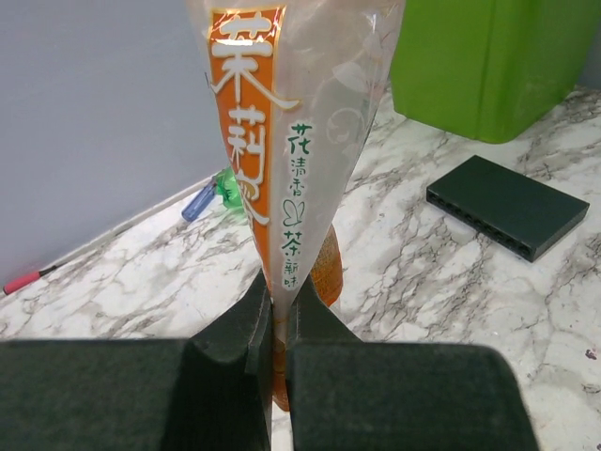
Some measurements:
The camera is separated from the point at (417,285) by 43 cm.
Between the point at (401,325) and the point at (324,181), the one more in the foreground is the point at (324,181).
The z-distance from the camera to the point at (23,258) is 60 cm.
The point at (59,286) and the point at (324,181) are 62 cm apart.
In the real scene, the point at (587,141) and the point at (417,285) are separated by 36 cm, point to point.
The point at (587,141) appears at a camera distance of 54 cm.
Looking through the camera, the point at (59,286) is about 56 cm away.
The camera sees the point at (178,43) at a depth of 56 cm.
